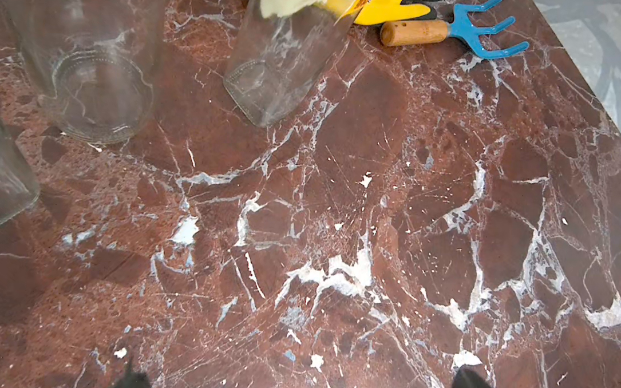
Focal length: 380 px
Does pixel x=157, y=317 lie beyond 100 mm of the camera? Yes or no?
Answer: yes
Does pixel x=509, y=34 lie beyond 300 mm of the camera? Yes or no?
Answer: yes
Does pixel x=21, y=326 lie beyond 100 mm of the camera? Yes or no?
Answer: yes
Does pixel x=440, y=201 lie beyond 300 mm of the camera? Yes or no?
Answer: yes
